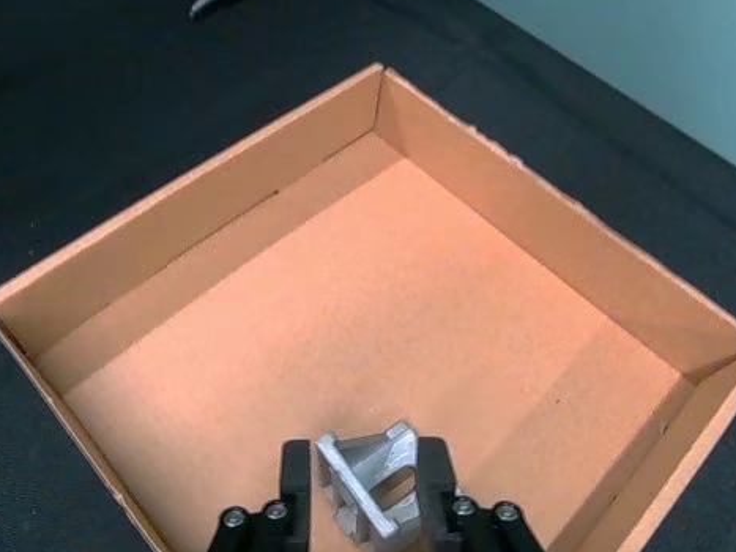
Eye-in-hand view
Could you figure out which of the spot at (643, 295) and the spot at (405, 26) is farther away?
The spot at (405, 26), by depth.
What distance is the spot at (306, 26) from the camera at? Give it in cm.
36.6 centimetres, roughly.
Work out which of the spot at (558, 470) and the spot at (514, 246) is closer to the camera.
Pretty sure it's the spot at (558, 470).
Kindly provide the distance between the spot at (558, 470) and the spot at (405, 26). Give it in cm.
Straight line: 26.7 centimetres.
